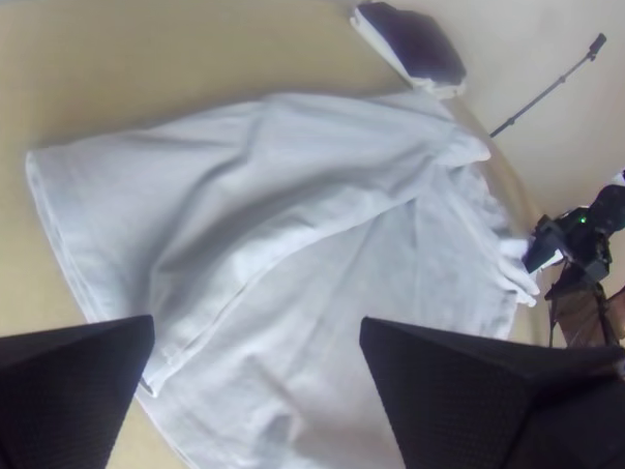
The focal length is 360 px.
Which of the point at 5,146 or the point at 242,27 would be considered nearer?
the point at 5,146

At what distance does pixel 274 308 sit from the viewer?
0.220 m

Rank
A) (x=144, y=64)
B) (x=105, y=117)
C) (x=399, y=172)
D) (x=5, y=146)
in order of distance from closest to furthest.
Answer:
(x=5, y=146) < (x=105, y=117) < (x=144, y=64) < (x=399, y=172)

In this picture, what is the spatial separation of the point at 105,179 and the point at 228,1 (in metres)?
0.358

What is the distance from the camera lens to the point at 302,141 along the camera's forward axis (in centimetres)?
28.3

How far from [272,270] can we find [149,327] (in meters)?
0.133

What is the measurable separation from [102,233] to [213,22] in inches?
12.02

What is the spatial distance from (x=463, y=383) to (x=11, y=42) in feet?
1.150

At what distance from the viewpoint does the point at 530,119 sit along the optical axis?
4.200 ft

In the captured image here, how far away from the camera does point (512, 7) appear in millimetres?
1330

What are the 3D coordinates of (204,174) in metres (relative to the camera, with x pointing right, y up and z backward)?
(-0.068, 0.039, -0.218)

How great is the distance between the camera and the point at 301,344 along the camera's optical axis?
8.65 inches

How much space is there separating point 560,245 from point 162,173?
515 mm

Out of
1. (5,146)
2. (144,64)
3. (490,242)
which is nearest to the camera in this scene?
(5,146)

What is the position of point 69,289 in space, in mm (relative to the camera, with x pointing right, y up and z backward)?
(-124, -29, -151)

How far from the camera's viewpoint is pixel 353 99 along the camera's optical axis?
35.8 centimetres

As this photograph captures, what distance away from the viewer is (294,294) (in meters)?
0.234

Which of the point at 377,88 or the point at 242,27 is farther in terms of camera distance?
the point at 377,88

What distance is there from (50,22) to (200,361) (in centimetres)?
31.7

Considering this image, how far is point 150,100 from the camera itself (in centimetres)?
24.1

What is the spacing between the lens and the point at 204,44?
1.040 ft

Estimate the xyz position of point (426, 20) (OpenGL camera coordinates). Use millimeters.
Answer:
(285, 489, -693)
